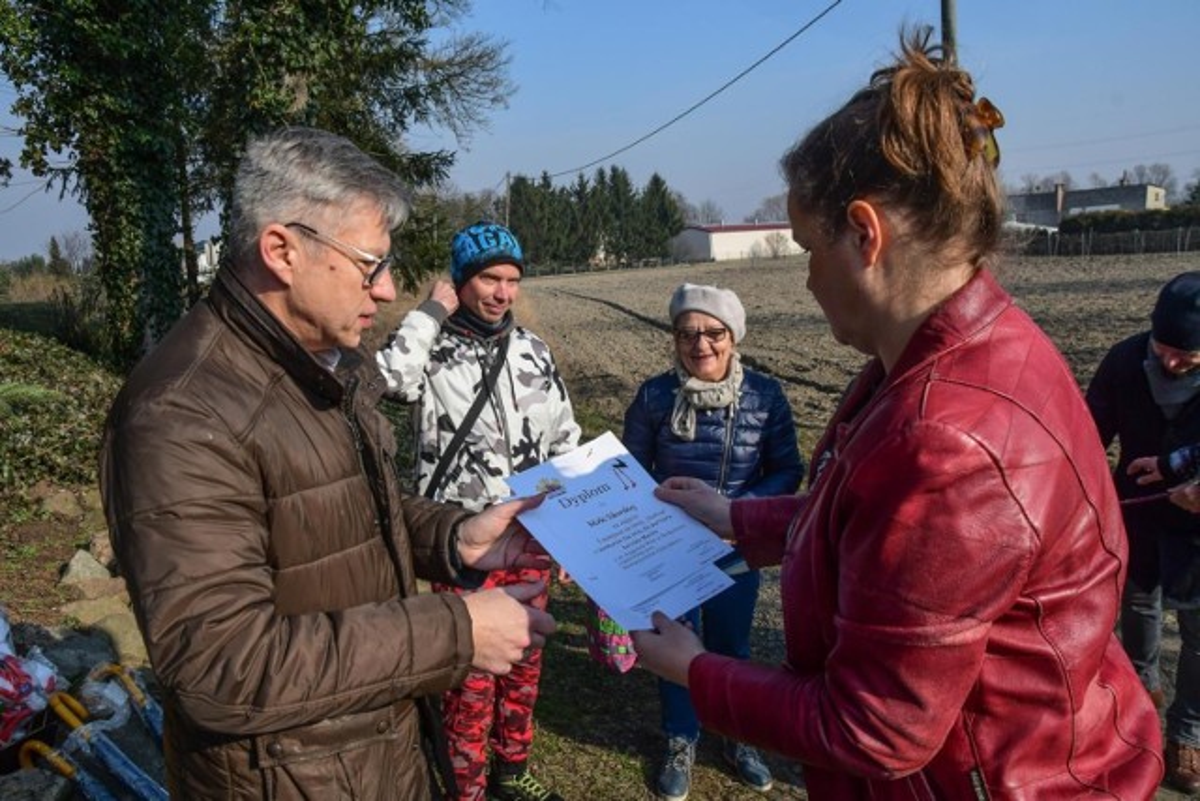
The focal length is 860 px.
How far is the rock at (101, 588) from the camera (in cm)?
566.8
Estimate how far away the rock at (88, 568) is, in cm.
591.0
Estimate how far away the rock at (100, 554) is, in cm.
639.5
